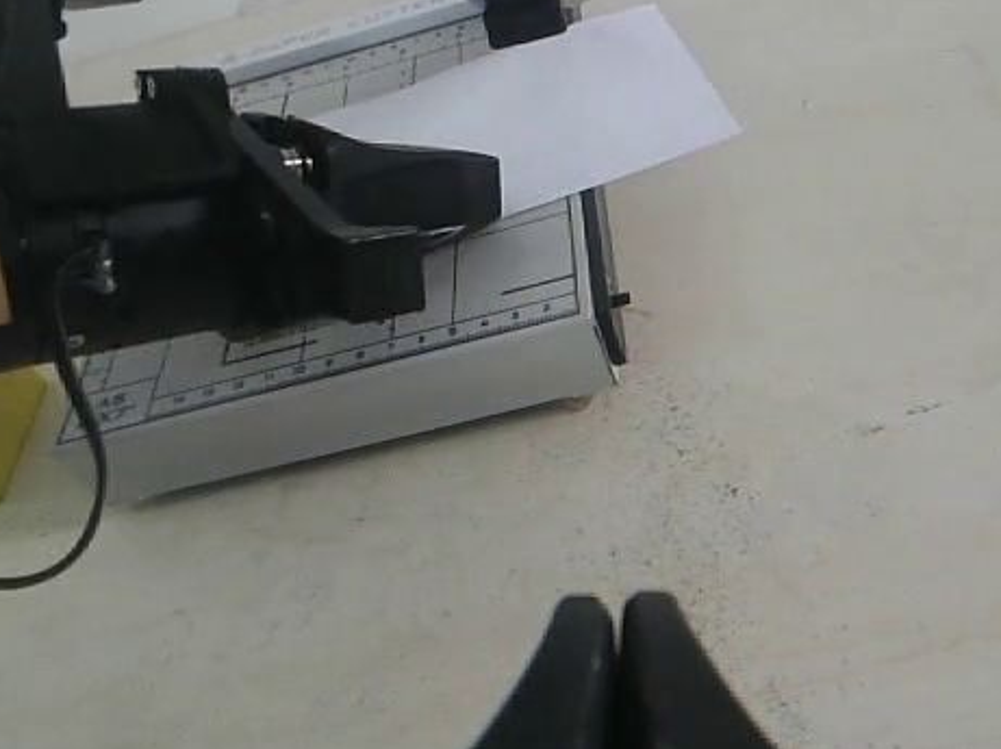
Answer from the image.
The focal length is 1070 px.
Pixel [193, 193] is 11.4 cm above the table.
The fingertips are 14.0 cm off the table.
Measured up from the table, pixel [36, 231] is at 12.7 cm.
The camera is 24.6 cm above the table.
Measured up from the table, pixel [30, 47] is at 15.2 cm.
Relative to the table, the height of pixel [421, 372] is 3.2 cm.
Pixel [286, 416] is 2.8 cm above the table.
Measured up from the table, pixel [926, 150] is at 0.0 cm.
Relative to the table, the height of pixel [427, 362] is 3.5 cm.
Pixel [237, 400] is 3.7 cm above the table.
